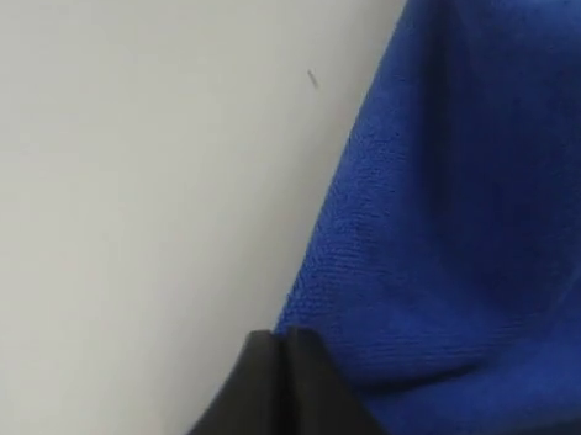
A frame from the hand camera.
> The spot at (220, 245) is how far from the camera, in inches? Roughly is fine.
8 in.
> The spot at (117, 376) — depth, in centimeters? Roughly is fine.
19 cm.
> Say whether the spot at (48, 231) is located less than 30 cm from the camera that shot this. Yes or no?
Yes.
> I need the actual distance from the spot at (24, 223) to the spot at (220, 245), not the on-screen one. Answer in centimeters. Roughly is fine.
6 cm.
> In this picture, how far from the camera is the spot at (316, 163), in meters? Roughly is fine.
0.20 m.
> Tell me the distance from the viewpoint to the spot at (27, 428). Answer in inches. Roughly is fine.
7 in.
